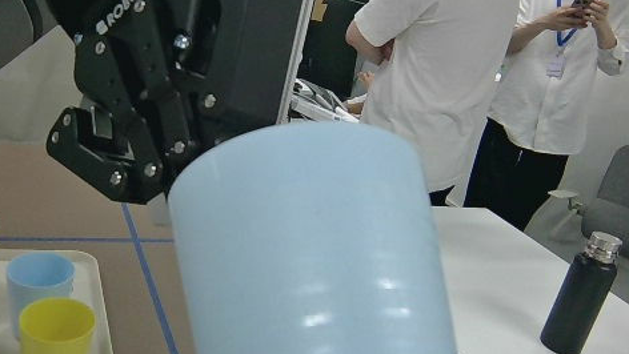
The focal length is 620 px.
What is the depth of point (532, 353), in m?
1.089
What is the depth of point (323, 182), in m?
0.151
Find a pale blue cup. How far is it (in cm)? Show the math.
Position in the image: (307, 249)
Opposite edges: (194, 337), (445, 291)
Apparent size = √((445 − 194)² + (337 − 291)²) = 255 px
Physical size ≈ 6.5 cm
Depth = focal length × physical size / apparent size = 620 × 6.5 / 255 = 15.8 cm
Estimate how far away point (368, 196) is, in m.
0.153
